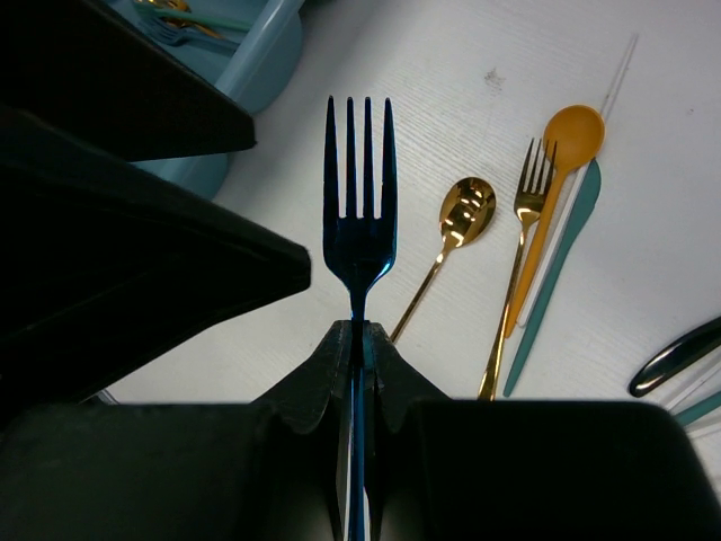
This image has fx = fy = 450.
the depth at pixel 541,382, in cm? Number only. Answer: 32.2
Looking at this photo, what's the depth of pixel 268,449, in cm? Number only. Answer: 3.5
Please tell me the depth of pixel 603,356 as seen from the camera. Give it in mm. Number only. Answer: 312
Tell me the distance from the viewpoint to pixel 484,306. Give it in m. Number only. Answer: 0.340
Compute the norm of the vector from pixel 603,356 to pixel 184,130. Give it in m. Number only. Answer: 0.304
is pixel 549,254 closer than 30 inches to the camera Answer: Yes.
